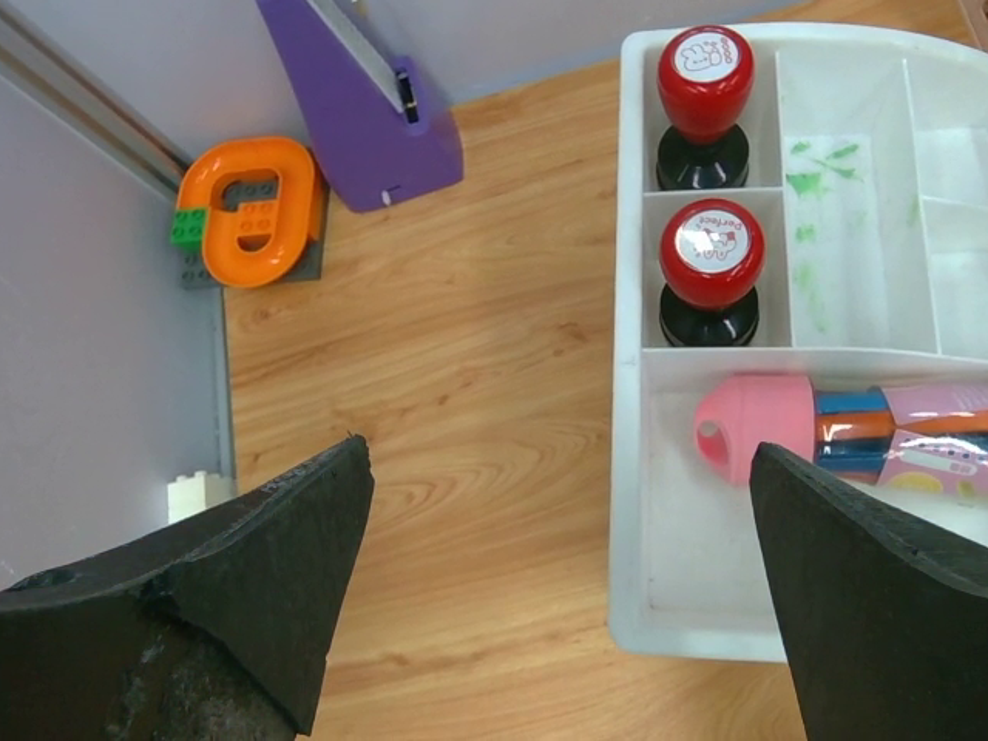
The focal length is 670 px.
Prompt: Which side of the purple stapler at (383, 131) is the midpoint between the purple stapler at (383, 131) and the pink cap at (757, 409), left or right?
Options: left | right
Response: right

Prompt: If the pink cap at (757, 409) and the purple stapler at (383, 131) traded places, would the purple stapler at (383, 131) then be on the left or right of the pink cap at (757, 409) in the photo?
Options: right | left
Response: right

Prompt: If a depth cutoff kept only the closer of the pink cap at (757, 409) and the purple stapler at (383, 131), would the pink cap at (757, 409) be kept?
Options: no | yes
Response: yes

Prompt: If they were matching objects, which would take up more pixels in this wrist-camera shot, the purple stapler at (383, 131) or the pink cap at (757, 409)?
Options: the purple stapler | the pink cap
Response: the pink cap

